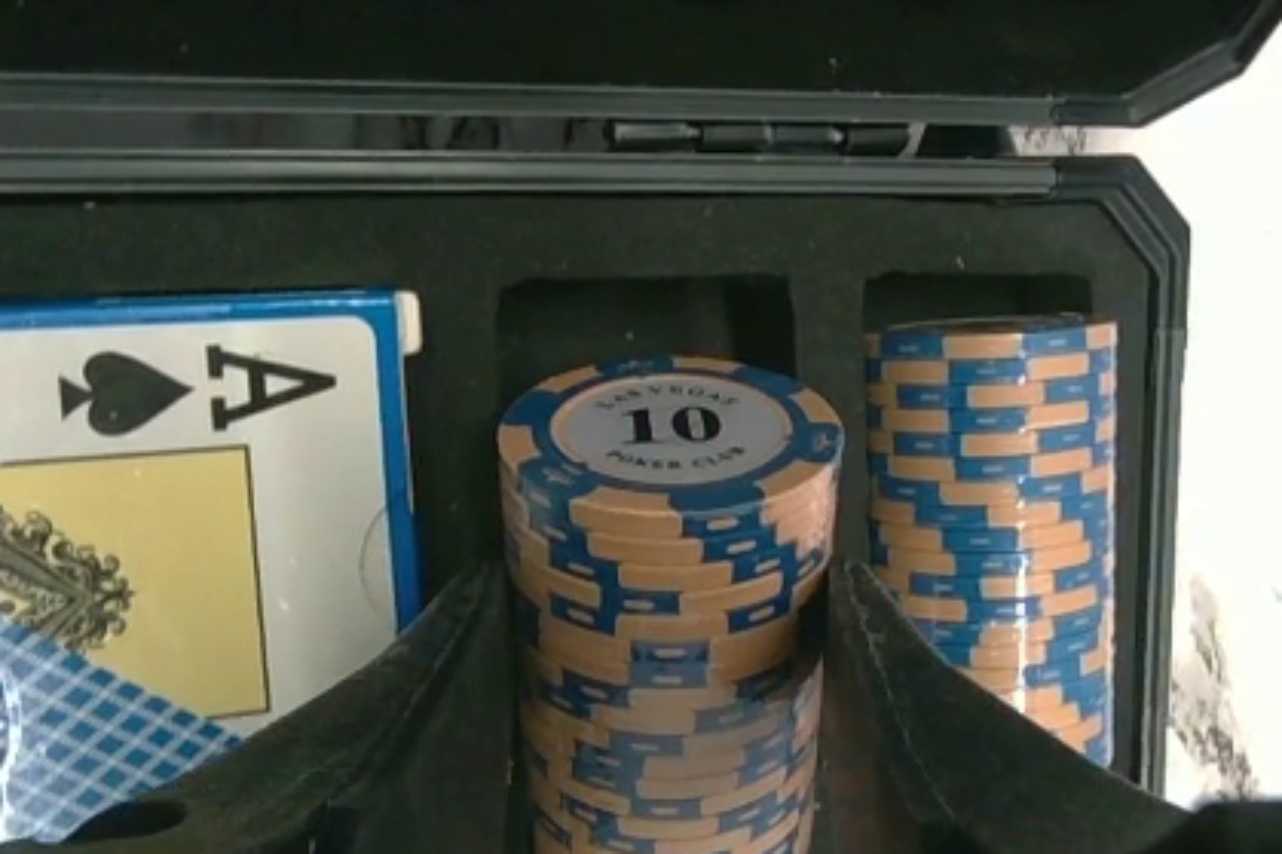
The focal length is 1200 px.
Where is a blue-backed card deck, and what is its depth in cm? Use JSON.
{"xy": [163, 482], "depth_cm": 13.2}
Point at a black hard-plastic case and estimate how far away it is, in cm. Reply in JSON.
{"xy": [607, 22], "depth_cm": 15.3}
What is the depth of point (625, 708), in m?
0.132
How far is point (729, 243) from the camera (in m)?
0.161
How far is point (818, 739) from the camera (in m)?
0.148
